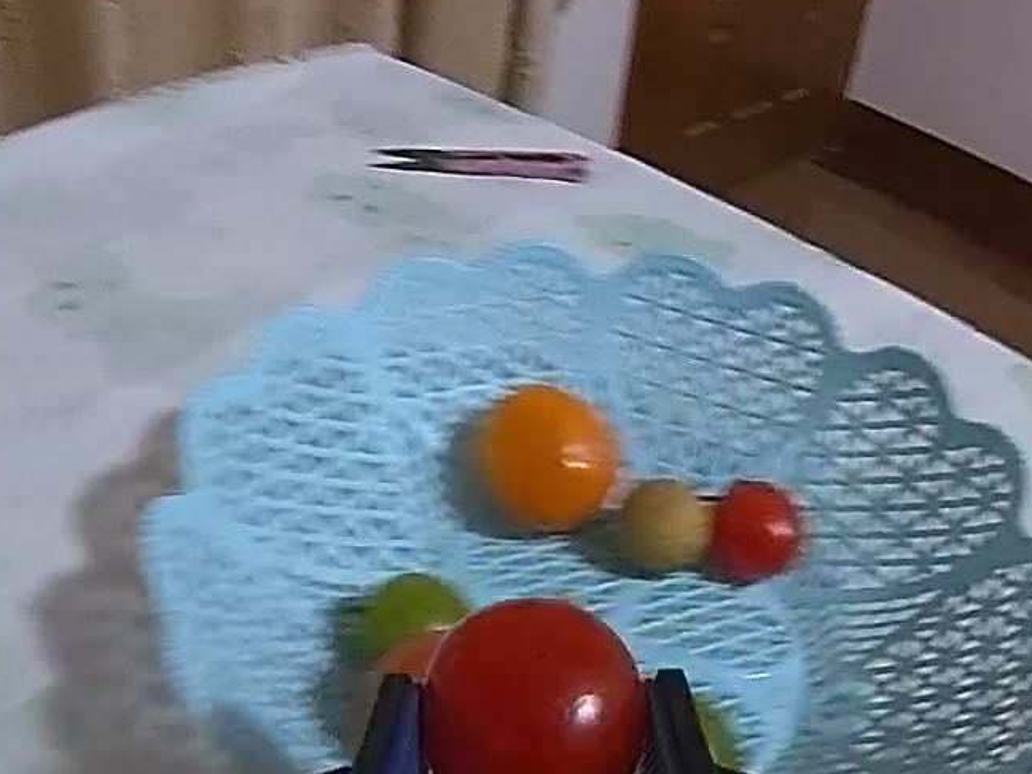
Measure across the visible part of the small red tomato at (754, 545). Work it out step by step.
Physical span: about 2.7 cm
Endpoints: (747, 582), (767, 482)
Apparent span = sqrt((767 - 747)^2 + (582 - 482)^2) = 102 px
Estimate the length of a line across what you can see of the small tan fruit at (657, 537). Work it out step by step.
Physical span: about 2.6 cm
Endpoints: (646, 574), (675, 479)
Apparent span = sqrt((675 - 646)^2 + (574 - 479)^2) = 99 px
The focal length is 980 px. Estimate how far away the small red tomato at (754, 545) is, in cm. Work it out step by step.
Distance from the camera = focal length * physical span / apparent span = 980 * 2.7 / 102 = 25.9 cm
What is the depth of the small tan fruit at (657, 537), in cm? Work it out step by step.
Distance from the camera = focal length * physical span / apparent span = 980 * 2.6 / 99 = 25.7 cm
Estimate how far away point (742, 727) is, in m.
0.23
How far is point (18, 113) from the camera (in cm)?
78.0
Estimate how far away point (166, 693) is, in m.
0.22
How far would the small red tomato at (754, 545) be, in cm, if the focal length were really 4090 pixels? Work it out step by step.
Distance from the camera = focal length * physical span / apparent span = 4090 * 2.7 / 102 = 108.3 cm
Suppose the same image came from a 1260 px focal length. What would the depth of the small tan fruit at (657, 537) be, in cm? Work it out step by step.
Distance from the camera = focal length * physical span / apparent span = 1260 * 2.6 / 99 = 33.1 cm
